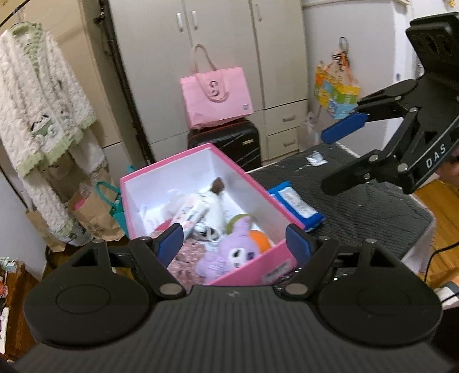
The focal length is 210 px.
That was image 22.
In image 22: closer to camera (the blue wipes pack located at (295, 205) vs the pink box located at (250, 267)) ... pink box
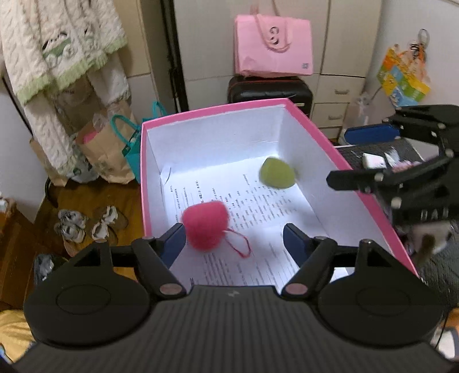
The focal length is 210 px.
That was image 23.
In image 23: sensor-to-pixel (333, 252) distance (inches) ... 3
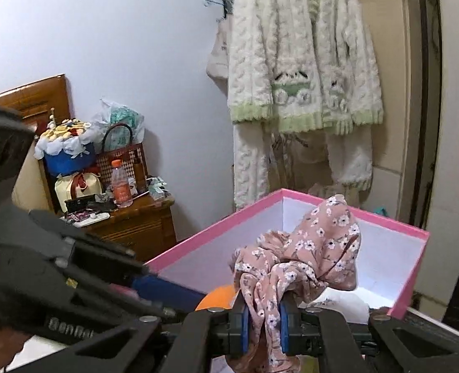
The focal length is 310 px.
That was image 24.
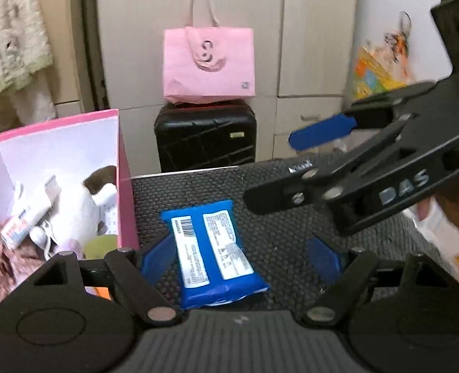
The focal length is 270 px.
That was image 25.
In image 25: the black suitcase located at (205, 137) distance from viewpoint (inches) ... 35
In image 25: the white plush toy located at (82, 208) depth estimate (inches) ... 10
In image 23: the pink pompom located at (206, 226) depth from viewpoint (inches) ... 10
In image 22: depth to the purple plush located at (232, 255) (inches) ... 11
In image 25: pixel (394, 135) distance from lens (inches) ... 4
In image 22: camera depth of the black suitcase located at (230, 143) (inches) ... 40
